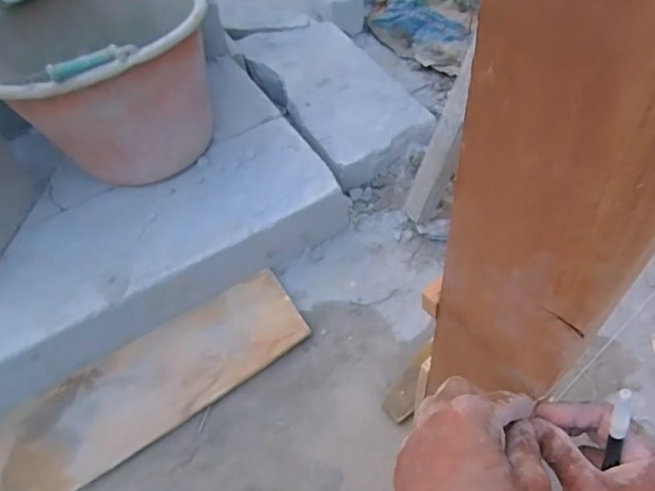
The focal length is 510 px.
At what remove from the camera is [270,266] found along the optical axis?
0.806 meters

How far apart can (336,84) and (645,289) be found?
647 mm

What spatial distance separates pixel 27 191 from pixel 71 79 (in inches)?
9.53

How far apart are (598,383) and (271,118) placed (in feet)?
2.140

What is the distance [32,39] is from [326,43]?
0.509 metres

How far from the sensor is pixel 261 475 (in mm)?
635

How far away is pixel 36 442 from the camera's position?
680 millimetres

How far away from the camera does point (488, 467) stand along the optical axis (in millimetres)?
254

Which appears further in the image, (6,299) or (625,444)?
(6,299)

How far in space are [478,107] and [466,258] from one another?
0.378 feet

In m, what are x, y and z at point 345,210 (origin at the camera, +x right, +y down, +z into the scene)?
(0.033, -0.056, 0.830)

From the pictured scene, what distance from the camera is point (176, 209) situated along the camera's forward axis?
0.783 metres

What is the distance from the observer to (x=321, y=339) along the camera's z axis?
731 mm

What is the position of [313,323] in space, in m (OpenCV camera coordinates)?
(-0.017, 0.114, 0.746)

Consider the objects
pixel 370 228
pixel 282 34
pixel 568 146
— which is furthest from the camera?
pixel 282 34

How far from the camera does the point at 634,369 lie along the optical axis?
65.3 centimetres

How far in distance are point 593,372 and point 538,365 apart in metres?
0.410

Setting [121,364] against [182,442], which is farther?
[121,364]

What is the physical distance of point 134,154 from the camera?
2.496ft

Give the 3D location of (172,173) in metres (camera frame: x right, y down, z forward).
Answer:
(-0.228, -0.107, 0.818)

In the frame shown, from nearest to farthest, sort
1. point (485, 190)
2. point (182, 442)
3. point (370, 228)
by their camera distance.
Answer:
point (485, 190) → point (182, 442) → point (370, 228)

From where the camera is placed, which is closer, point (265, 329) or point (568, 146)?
point (568, 146)

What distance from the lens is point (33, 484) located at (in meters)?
0.661
